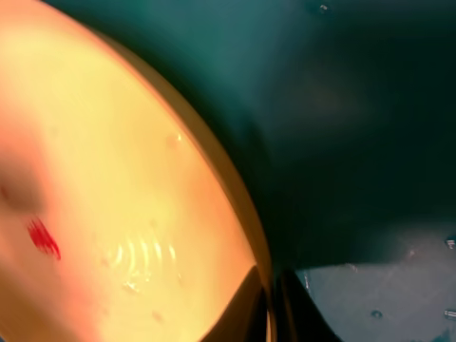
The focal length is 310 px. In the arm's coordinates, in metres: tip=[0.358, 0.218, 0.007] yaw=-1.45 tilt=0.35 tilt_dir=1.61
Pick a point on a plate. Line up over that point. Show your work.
Plate: at (94, 142)
Where the gripper would land: (281, 260)
Error right in the picture ≈ -0.072 m
Error up in the picture ≈ 0.034 m
Picture right, in the arm's axes = (cos(yaw), sin(yaw)) = (cos(-1.45), sin(-1.45)) = (0.121, -0.993)
Picture up, in the arm's axes = (-sin(yaw), cos(yaw)) = (0.993, 0.121)
Move = error right × picture right + error up × picture up = -0.072 × (0.121, -0.993) + 0.034 × (0.993, 0.121) = (0.025, 0.076) m
Target = tip + move = (0.358, 0.218) + (0.025, 0.076) = (0.383, 0.294) m
Distance to move = √(0.025² + 0.076²) = 0.080 m
Already lined up (within 0.02 m)? 0.080 ≥ 0.02, so no
